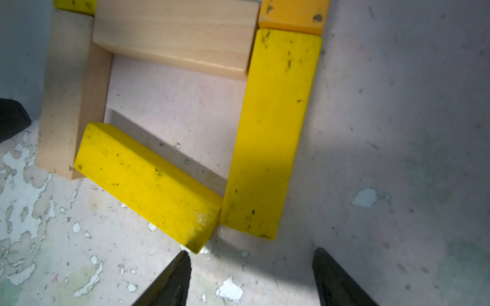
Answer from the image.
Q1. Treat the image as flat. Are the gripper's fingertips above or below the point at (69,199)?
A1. below

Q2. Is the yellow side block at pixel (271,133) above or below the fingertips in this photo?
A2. above

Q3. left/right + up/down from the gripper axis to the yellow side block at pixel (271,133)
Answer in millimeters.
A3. 11 mm right and 61 mm up

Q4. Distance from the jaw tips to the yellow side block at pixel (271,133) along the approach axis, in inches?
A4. 0.6 in

